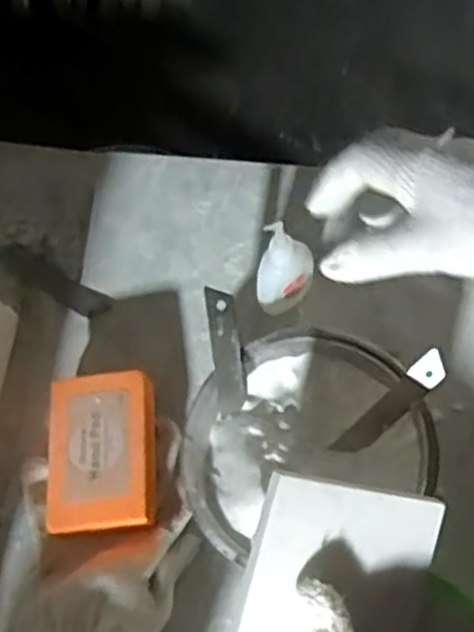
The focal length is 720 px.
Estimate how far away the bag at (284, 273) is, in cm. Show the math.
Opposite edges: (283, 222), (268, 313)
Real size parallel to the image plane ≈ 6.0 cm
Size in pixels = √((283 − 268)² + (313 − 222)²) = 92 px
Depth = focal length × real size / size in pixels = 720 × 6.0 / 92 = 47.0 cm
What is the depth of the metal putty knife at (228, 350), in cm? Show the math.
Opposite edges: (218, 290), (234, 411)
Real size parallel to the image plane ≈ 7.6 cm
Size in pixels = √((234 − 218)² + (411 − 290)²) = 122 px
Depth = focal length × real size / size in pixels = 720 × 7.6 / 122 = 44.9 cm
